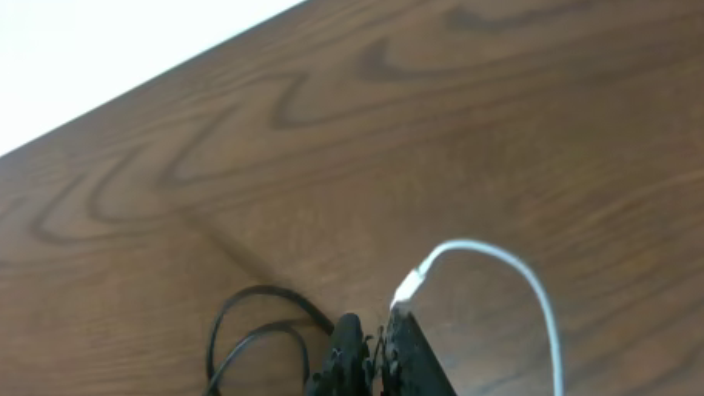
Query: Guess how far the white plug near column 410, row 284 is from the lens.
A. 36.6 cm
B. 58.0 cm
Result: A. 36.6 cm
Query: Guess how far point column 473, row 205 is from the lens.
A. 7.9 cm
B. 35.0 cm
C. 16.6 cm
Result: B. 35.0 cm
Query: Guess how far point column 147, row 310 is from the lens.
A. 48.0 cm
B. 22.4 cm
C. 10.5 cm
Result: A. 48.0 cm
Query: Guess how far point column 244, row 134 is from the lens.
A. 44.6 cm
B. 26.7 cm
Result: A. 44.6 cm
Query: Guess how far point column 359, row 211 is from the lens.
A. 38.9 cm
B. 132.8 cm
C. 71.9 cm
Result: A. 38.9 cm
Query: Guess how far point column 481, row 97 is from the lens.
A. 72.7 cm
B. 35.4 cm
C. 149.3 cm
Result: B. 35.4 cm
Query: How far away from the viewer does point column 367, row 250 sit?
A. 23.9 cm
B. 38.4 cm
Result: B. 38.4 cm
